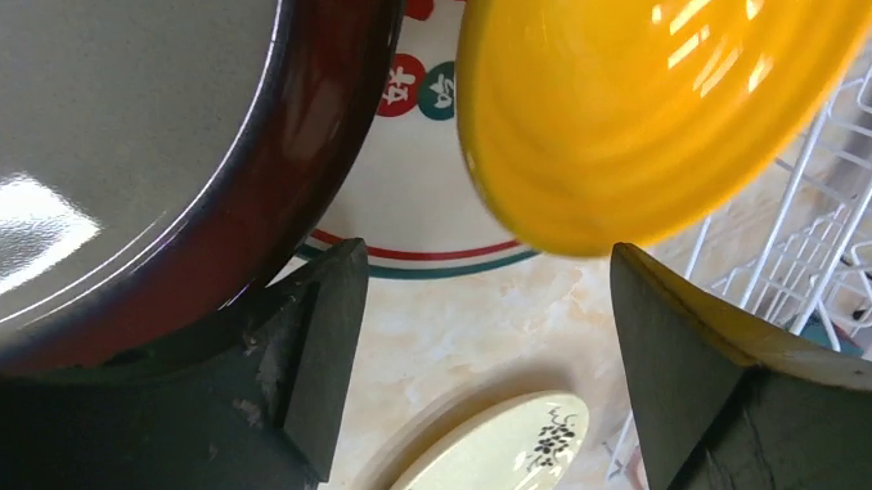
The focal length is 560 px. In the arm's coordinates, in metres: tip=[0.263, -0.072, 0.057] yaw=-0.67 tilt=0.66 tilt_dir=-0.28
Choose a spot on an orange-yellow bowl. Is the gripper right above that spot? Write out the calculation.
Orange-yellow bowl: at (675, 55)
Where the gripper would land: (419, 194)
Error right in the picture ≈ 0.069 m
Error up in the picture ≈ 0.038 m
Picture right, in the arm's axes = (cos(yaw), sin(yaw)) = (cos(-0.67), sin(-0.67)) = (0.784, -0.621)
Picture up, in the arm's axes = (-sin(yaw), cos(yaw)) = (0.621, 0.784)
Move = error right · picture right + error up · picture up = 0.069 · (0.784, -0.621) + 0.038 · (0.621, 0.784) = (0.078, -0.013) m
New position = tip + move = (0.263, -0.072) + (0.078, -0.013) = (0.341, -0.085) m
Distance to move = √(0.078² + (-0.013)²) = 0.079 m
Lined up (within 0.02 m)? 0.079 ≥ 0.02, so no
